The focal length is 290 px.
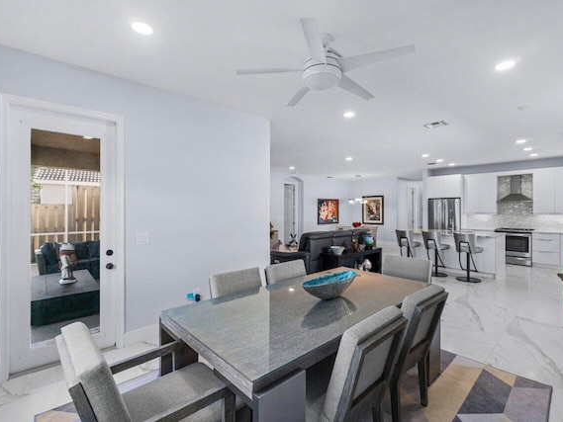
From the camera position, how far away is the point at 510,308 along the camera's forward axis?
3858 millimetres

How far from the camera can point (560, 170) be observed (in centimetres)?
636

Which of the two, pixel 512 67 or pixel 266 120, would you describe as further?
pixel 266 120

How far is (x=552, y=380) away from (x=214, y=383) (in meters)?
2.67

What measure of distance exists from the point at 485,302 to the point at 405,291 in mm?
2934

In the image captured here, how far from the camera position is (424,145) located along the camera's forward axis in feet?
17.8

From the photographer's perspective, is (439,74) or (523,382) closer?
(523,382)

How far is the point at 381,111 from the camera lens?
3623mm

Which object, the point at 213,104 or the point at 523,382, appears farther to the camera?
the point at 213,104

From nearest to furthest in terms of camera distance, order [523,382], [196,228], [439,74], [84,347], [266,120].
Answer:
[84,347] → [523,382] → [439,74] → [196,228] → [266,120]

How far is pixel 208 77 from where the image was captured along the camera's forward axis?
2.78 m

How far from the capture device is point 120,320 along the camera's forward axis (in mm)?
2819

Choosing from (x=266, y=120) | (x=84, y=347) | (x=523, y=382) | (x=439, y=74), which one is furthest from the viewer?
(x=266, y=120)

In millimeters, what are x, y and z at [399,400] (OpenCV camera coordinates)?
(713, 1147, 1713)

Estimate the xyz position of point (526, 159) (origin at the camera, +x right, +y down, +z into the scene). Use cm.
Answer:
(608, -127, 695)

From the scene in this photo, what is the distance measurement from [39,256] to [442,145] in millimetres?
6154

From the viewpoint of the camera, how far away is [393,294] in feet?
6.81

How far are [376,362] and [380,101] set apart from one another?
2897 millimetres

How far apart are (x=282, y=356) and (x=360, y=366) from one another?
321 millimetres

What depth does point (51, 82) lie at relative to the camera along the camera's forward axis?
2.47m

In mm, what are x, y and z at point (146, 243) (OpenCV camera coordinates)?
(-1368, 333, 2955)

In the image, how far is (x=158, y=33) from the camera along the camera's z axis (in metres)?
2.09

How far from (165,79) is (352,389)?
2.98 m
